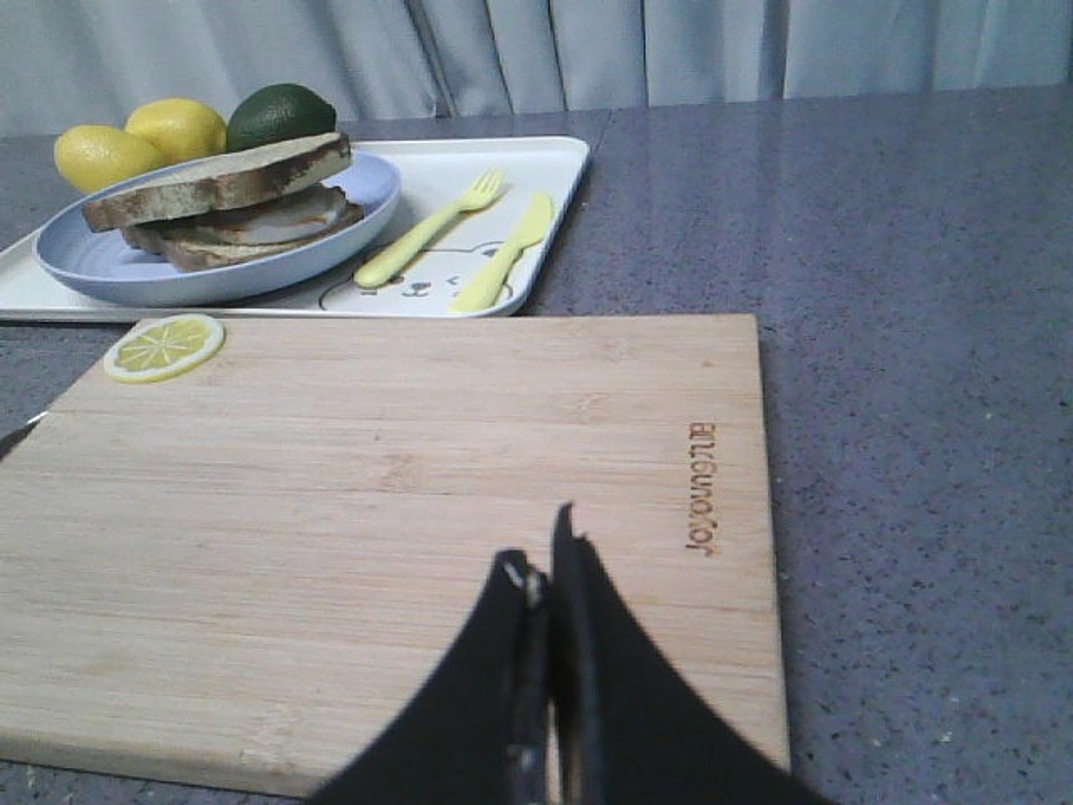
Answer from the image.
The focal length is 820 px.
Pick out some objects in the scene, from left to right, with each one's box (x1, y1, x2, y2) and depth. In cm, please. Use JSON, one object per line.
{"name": "wooden cutting board", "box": [0, 315, 788, 795], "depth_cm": 29.5}
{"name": "white tray", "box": [0, 138, 590, 322], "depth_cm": 63.8}
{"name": "blue plate", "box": [34, 151, 401, 307], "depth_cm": 54.8}
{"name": "yellow lemon", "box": [54, 124, 166, 193], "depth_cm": 60.1}
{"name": "sandwich", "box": [82, 132, 364, 272], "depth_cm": 46.2}
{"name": "lemon slice", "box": [104, 314, 225, 382], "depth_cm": 42.4}
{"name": "yellow lemon", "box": [124, 97, 226, 164], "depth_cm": 64.1}
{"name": "yellow plastic fork", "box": [354, 169, 505, 288], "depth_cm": 49.6}
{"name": "yellow plastic knife", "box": [449, 191, 555, 312], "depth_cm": 45.9}

